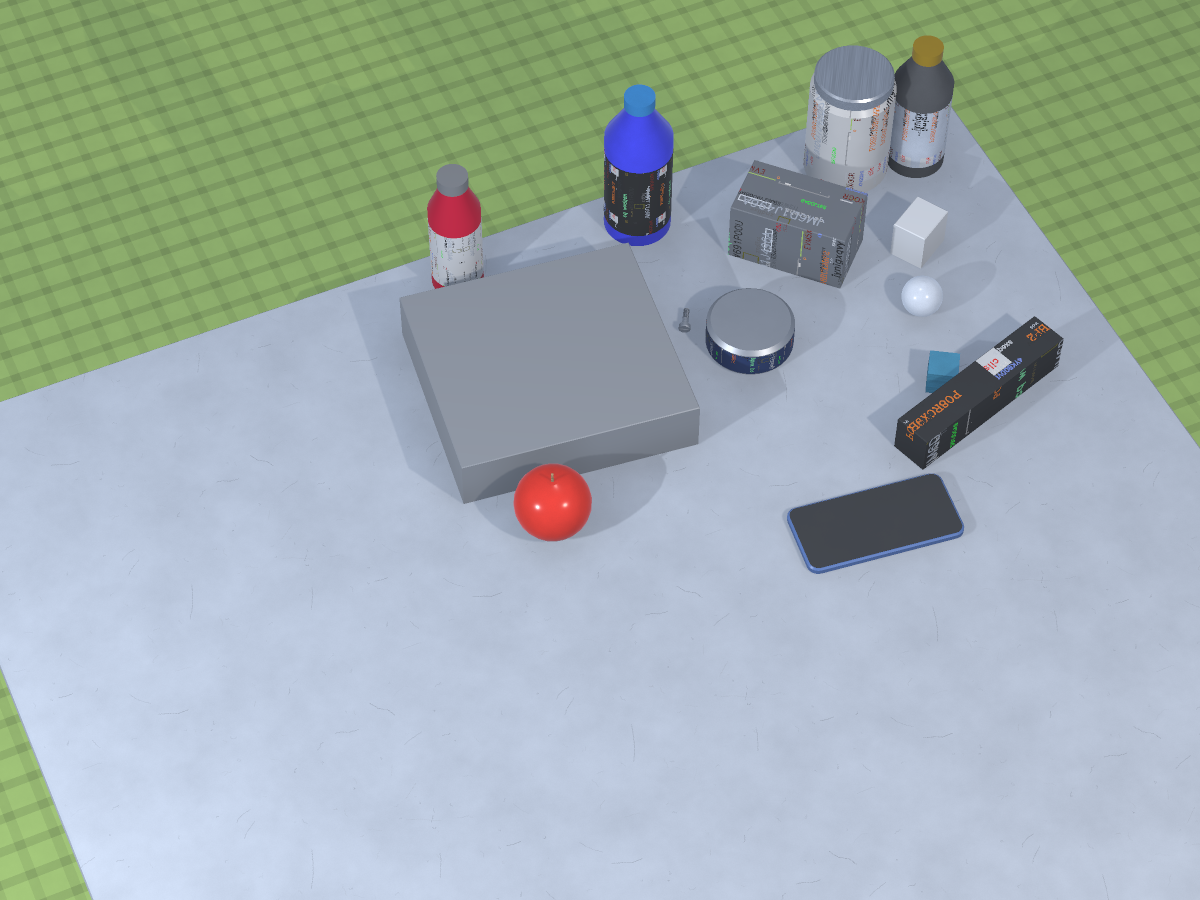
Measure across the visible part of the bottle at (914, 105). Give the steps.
Actual size ≈ 5.4 cm
Edge pixels: (895, 104), (950, 108)
Size in the image = √((950 - 895)² + (108 - 104)²) = 55 px
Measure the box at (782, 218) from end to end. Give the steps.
Actual size ≈ 13.0 cm
Edge pixels: (732, 204), (860, 242)
Size in the image = √((860 - 732)² + (242 - 204)²) = 134 px
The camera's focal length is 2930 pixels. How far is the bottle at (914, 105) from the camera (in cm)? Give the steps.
Depth = focal length × actual size / size in the image = 2930 × 5.4 / 55 = 287.7 cm
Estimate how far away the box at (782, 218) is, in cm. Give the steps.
Depth = focal length × actual size / size in the image = 2930 × 13.0 / 134 = 284.3 cm
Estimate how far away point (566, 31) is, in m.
4.015
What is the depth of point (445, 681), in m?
2.585
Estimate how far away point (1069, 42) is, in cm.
400.6
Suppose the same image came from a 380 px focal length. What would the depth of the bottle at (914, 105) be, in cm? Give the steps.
Depth = focal length × actual size / size in the image = 380 × 5.4 / 55 = 37.3 cm
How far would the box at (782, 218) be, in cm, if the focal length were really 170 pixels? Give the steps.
Depth = focal length × actual size / size in the image = 170 × 13.0 / 134 = 16.5 cm
